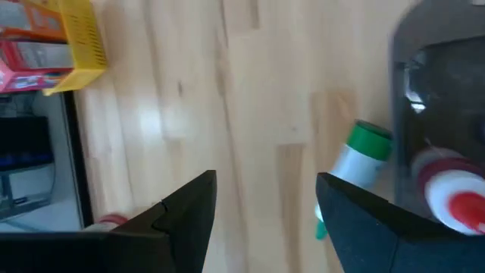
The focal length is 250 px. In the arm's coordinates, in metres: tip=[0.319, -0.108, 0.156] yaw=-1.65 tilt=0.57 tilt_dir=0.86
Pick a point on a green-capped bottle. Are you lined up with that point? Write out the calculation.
Green-capped bottle: at (360, 158)
Where the gripper would land: (325, 154)
Offset right in the image ~ 0.034 m
Offset up in the image ~ 0.002 m
Image right, in the arm's axes = (cos(yaw), sin(yaw)) = (cos(-1.65), sin(-1.65)) = (-0.079, -0.997)
Image up, in the arm's axes = (-sin(yaw), cos(yaw)) = (0.997, -0.079)
Move = offset right * image right + offset up * image up = 0.034 * (-0.079, -0.997) + 0.002 * (0.997, -0.079) = (-0.001, -0.034) m
Target = tip + move = (0.319, -0.108) + (-0.001, -0.034) = (0.318, -0.142) m
Length of the move = sqrt((-0.001)**2 + (-0.034)**2) = 0.034 m
Lined up (within 0.02 m)? 0.034 >= 0.02, so no
